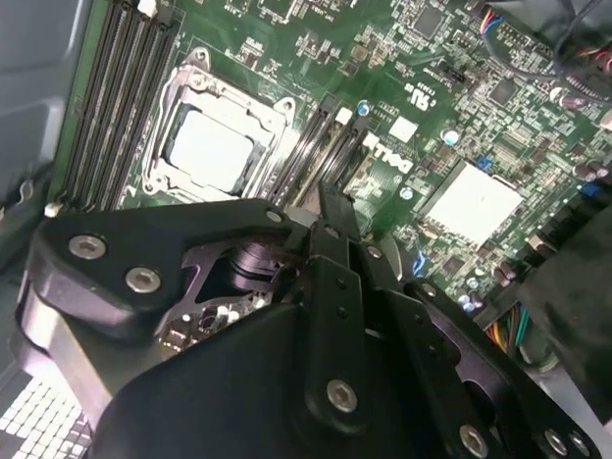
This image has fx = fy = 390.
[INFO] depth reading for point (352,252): 13.4 centimetres
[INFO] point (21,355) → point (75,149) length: 20.5 centimetres
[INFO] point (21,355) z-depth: 7.8 centimetres
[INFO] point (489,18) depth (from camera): 18.5 centimetres
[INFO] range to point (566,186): 24.3 centimetres
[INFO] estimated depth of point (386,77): 21.8 centimetres
